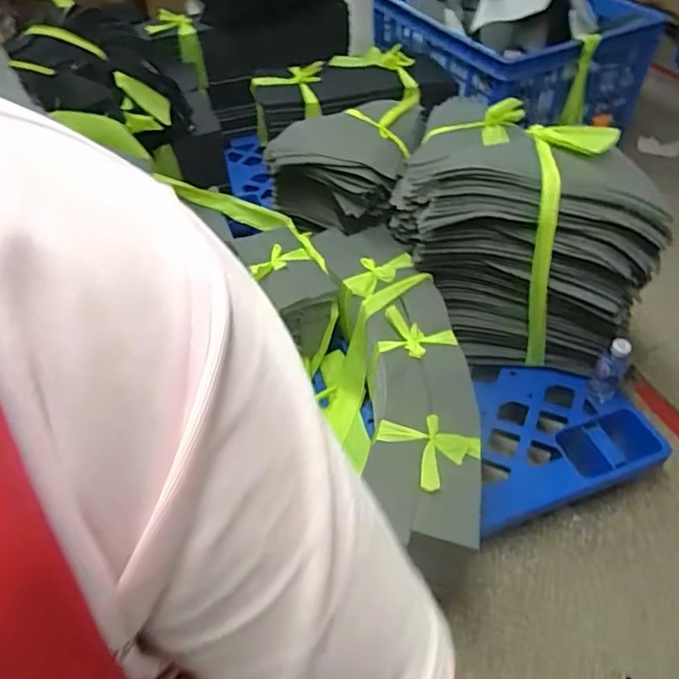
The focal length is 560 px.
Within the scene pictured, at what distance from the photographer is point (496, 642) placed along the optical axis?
103.4 centimetres

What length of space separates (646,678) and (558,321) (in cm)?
65.1

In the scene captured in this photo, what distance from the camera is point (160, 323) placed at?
149 mm

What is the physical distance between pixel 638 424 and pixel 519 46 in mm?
1163

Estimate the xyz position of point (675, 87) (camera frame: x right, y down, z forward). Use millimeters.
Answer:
(1376, -1032, 2306)

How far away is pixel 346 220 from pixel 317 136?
0.218 m

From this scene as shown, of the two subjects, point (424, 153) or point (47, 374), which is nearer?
point (47, 374)

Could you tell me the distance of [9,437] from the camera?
133 mm

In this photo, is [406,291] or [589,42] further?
[589,42]

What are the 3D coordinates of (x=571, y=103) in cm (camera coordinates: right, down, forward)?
(75.4, -76.8, 183.0)

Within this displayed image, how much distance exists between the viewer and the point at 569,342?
3.820ft

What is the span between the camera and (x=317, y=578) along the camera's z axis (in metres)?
0.191

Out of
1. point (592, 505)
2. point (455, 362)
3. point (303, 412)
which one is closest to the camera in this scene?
point (303, 412)

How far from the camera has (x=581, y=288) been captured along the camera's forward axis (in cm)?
106.6

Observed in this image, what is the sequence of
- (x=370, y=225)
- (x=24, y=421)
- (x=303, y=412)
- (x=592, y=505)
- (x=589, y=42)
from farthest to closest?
(x=589, y=42) > (x=370, y=225) > (x=592, y=505) > (x=303, y=412) > (x=24, y=421)

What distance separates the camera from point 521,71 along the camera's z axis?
5.125 ft

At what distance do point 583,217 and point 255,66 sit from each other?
4.277 ft

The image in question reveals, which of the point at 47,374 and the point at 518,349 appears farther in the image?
the point at 518,349

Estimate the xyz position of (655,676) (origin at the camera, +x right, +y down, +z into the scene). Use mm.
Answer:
(547, 582, 973)

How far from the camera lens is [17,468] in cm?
13.5

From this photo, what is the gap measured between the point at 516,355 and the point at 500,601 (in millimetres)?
503

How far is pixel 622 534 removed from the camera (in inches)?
44.90

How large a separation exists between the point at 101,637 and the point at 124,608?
0.012 m
